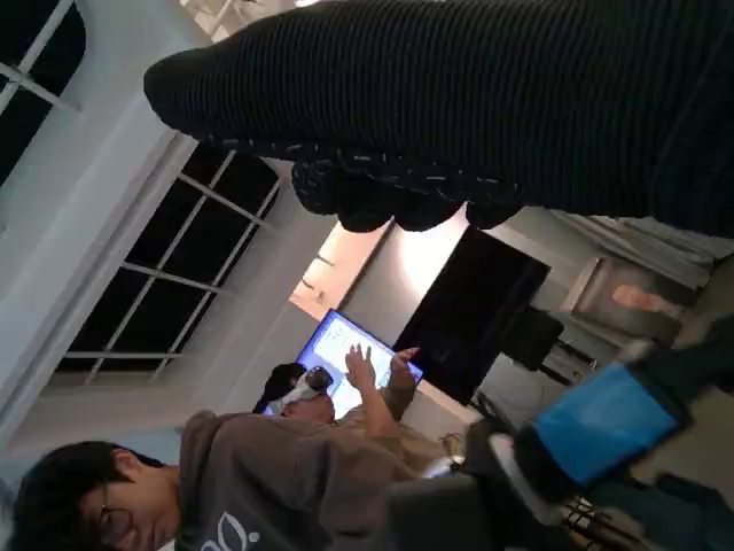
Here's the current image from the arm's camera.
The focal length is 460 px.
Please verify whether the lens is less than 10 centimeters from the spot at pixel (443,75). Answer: yes
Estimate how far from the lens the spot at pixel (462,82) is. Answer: ~6.6 centimeters
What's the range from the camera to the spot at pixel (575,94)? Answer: ~6.2 centimeters
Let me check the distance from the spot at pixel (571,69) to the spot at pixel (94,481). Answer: ~75.8 centimeters
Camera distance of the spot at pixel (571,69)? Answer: ~6.1 centimeters
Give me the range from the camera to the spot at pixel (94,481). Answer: ~62.7 centimeters
